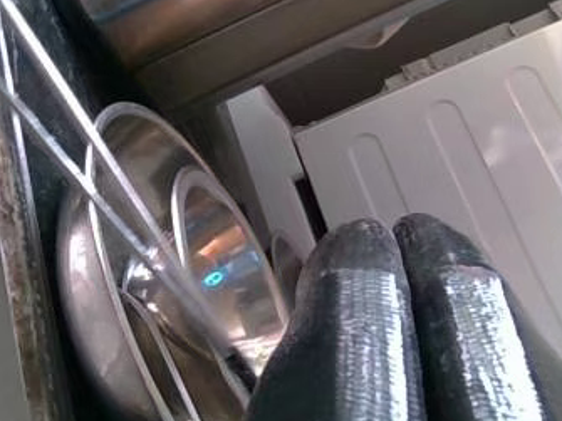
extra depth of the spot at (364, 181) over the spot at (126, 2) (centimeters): 30.4
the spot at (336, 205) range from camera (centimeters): 65.6
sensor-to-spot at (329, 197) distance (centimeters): 66.1
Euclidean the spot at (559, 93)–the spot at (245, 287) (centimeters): 43.7
